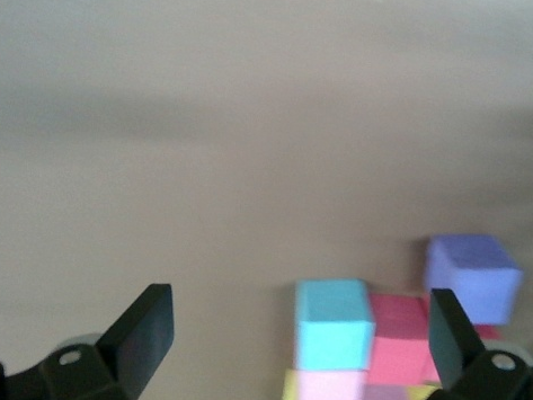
Q1. Determine the lateral and vertical displacement of the end effector required to align it with the light blue block at (332,323) in the tool frame. Use centimetres.
A1. 1.3 right, then 11.6 down

Q2. How far ahead of your fingertips is the light blue block at (332,323), counting only the way the gripper faces (centimetres)?
A2. 21.5

